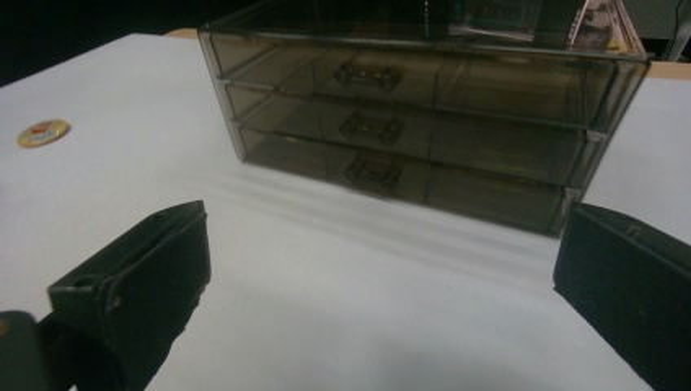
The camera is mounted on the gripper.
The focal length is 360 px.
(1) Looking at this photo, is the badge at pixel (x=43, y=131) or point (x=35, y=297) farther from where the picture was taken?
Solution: The badge at pixel (x=43, y=131)
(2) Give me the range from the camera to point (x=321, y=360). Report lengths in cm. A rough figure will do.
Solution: 16 centimetres
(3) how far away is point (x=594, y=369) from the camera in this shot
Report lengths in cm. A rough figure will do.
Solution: 15 centimetres
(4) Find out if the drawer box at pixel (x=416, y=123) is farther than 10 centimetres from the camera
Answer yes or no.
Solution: Yes
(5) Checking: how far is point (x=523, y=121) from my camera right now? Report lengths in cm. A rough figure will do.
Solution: 17 centimetres
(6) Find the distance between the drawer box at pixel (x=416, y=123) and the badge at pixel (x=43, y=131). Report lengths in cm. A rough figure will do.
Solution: 37 centimetres
